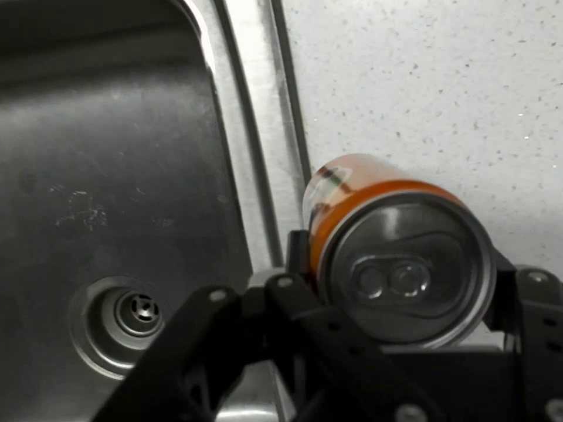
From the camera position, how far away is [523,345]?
0.087 m

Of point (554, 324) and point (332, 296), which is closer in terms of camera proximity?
point (554, 324)

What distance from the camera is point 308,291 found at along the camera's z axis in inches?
4.70

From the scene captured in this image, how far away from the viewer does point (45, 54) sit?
379mm

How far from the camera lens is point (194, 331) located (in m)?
0.103

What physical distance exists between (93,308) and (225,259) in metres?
0.145

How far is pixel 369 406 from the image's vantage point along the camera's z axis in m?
0.072

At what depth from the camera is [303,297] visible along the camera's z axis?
0.379ft

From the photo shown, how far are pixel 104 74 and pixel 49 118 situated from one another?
0.231ft

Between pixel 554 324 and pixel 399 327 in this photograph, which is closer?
pixel 554 324

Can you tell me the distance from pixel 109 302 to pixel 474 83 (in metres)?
0.386

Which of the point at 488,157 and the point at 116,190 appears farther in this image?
the point at 116,190

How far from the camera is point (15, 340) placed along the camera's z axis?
45.4 cm

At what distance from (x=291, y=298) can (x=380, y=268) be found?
0.034 meters

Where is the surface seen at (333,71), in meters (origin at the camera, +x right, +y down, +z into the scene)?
(0.034, -0.092, 0.283)

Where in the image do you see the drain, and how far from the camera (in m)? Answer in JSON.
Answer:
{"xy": [121, 322], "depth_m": 0.450}

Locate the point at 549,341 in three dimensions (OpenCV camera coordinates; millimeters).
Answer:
(57, 28, 88)

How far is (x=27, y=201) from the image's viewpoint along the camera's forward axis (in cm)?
42.5
